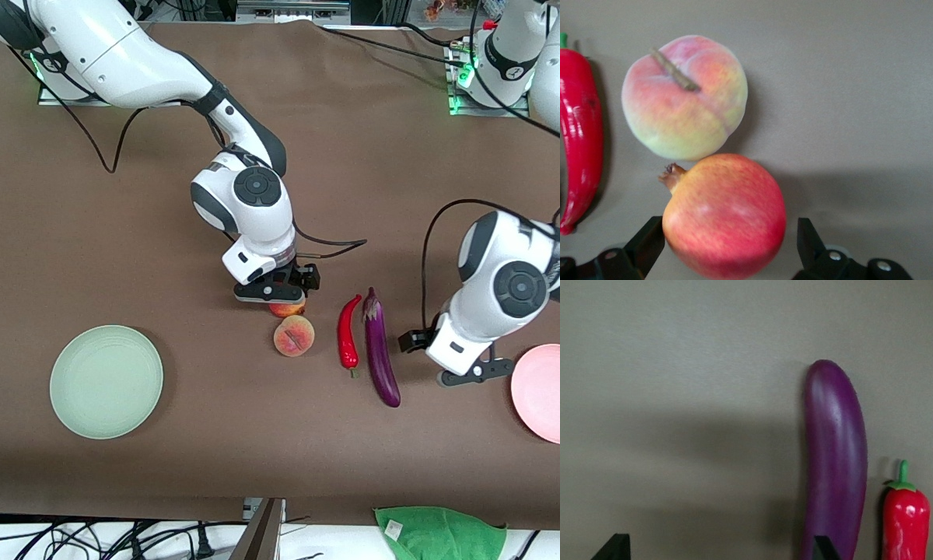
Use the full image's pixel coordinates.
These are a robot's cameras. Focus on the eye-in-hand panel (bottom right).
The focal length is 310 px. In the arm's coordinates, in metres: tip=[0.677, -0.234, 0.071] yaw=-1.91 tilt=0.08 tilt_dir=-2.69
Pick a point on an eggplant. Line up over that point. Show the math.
Eggplant: at (832, 469)
Going straight down, the gripper lands at: (723, 492)
Gap right in the picture ≈ 0.074 m
Gap up in the picture ≈ 0.025 m
Picture right, in the arm's axes = (cos(yaw), sin(yaw)) = (cos(-1.91), sin(-1.91)) = (-0.333, -0.943)
Picture up, in the arm's axes = (-sin(yaw), cos(yaw)) = (0.943, -0.333)
Move = gap right × picture right + gap up × picture up = 0.074 × (-0.333, -0.943) + 0.025 × (0.943, -0.333) = (-0.001, -0.078) m
Goal = tip + move = (0.677, -0.234) + (-0.001, -0.078) = (0.676, -0.312) m
Distance to move = √((-0.001)² + (-0.078)²) = 0.078 m
Lined up before the move (within 0.02 m)? 0.078 ≥ 0.02, so no
